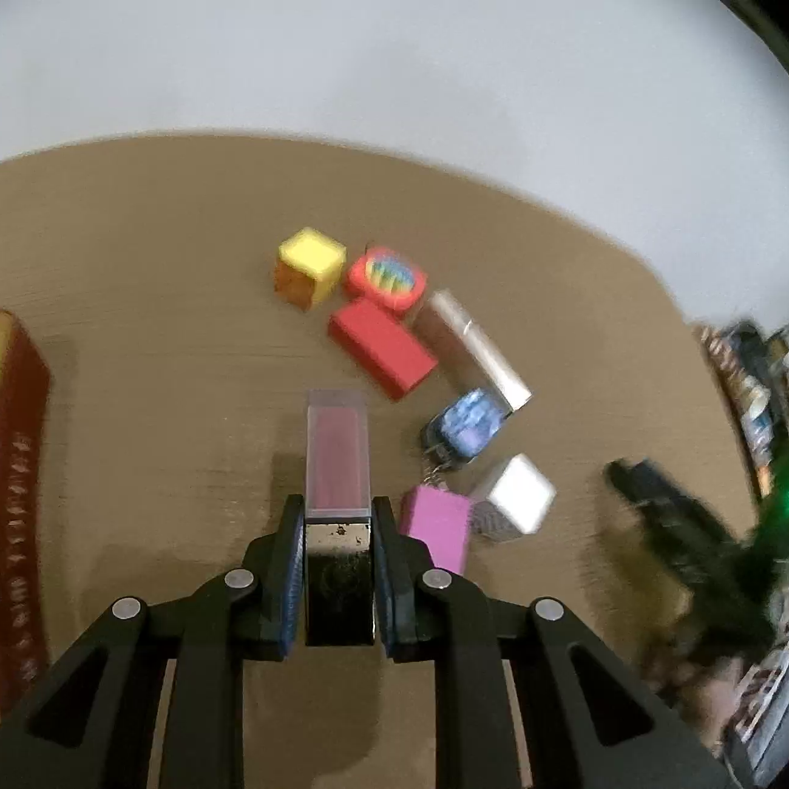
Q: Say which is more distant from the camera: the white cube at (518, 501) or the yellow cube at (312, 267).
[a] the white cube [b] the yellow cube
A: b
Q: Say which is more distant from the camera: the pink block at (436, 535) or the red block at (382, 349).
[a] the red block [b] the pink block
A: a
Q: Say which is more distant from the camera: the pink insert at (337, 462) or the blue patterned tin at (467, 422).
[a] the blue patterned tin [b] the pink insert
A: a
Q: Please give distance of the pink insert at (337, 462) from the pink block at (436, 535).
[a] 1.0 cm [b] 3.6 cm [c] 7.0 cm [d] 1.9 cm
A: c
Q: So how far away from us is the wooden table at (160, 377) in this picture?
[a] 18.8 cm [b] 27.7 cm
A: a
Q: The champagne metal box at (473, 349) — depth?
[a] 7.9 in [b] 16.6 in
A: a
